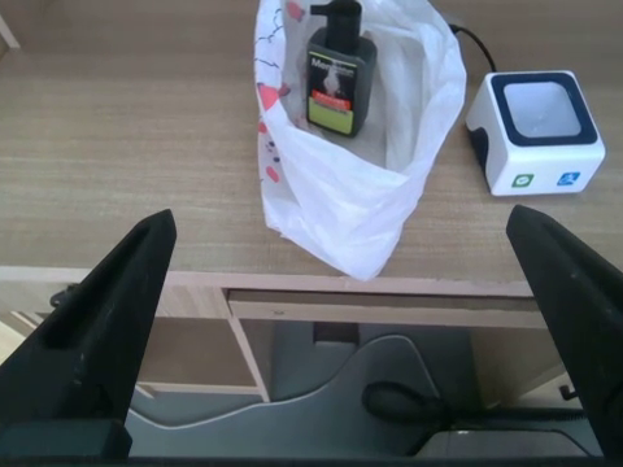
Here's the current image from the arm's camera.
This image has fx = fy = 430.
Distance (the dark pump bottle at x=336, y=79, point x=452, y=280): 8.0in
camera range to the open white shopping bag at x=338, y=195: 10.9in
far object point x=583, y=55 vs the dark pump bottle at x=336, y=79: Point x=583, y=55
